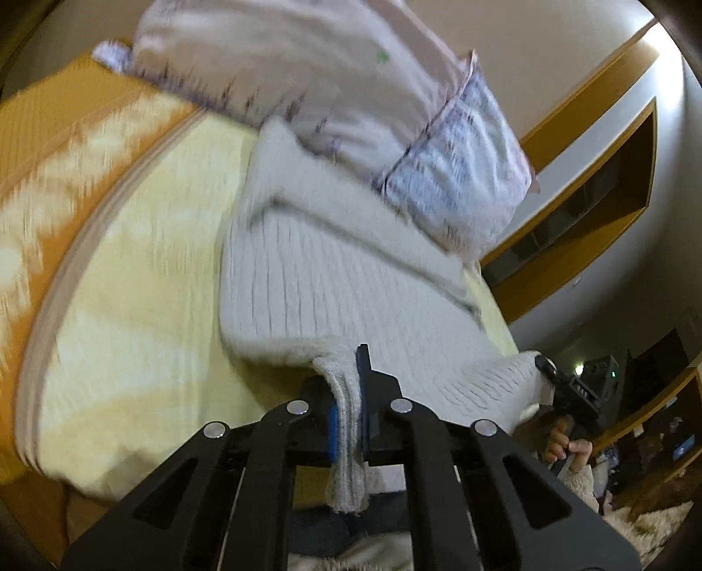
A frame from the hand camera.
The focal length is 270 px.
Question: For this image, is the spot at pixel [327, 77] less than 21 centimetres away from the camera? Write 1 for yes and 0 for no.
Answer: 0

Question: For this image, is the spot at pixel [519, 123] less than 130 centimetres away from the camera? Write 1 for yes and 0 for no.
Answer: 1

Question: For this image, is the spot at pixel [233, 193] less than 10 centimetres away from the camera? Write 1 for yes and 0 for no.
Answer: 0

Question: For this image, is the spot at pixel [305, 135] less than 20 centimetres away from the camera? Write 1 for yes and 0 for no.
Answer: 0

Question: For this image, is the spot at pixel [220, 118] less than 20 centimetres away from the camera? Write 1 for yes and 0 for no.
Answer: 0

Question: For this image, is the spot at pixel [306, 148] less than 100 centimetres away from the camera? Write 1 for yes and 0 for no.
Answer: 1

